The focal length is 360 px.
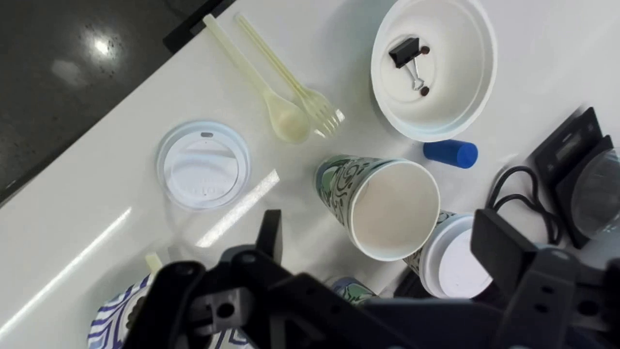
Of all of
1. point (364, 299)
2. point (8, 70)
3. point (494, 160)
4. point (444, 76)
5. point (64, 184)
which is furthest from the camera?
point (8, 70)

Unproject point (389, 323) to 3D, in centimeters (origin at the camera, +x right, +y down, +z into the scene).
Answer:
(1.9, 3.6, 8.7)

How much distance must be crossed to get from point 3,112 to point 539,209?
1306mm

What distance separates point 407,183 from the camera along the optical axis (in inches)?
11.99

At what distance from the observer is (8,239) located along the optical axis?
1.038ft

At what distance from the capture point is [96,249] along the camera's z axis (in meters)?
0.343

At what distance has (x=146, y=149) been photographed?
0.336 m

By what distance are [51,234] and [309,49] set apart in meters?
0.303

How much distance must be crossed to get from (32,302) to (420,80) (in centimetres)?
46.1

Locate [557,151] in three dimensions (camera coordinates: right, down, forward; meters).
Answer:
(0.346, -0.036, 0.502)

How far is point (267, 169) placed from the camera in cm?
38.2

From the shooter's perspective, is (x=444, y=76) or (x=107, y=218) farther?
(x=444, y=76)

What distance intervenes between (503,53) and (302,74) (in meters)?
0.268

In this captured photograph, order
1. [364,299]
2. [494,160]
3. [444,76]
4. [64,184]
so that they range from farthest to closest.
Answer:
[494,160]
[444,76]
[364,299]
[64,184]

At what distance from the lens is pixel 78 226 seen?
33.3 centimetres

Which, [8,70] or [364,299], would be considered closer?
[364,299]

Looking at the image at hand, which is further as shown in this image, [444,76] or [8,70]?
[8,70]

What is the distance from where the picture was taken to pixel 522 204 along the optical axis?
0.514m

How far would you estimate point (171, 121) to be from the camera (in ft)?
1.110

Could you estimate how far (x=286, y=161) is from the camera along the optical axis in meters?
0.386

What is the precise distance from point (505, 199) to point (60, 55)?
1170mm

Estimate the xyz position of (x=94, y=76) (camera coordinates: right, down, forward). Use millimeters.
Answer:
(-639, -294, 1043)

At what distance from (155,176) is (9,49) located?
982 millimetres
